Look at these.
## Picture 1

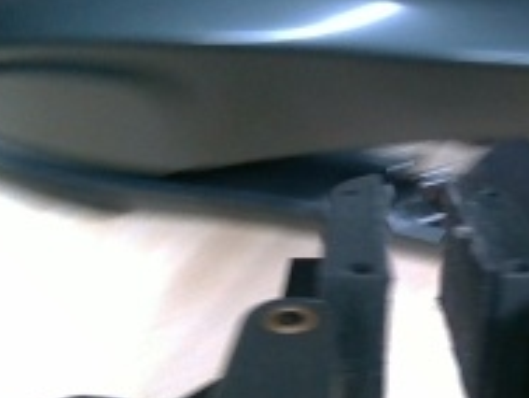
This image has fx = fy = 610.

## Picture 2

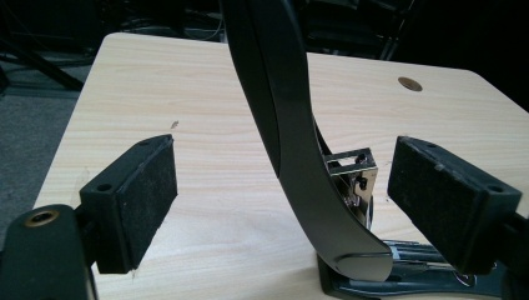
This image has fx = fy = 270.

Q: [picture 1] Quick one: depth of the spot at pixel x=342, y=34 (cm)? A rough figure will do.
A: About 9cm
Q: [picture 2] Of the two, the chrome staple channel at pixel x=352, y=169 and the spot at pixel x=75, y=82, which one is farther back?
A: The spot at pixel x=75, y=82
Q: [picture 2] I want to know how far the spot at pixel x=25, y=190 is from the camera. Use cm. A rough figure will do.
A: About 87cm
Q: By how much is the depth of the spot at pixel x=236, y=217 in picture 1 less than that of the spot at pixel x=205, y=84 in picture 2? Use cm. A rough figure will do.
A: 22cm
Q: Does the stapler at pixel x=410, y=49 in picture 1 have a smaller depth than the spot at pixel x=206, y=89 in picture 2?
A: Yes
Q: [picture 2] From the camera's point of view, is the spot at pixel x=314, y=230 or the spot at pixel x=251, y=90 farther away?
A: The spot at pixel x=314, y=230
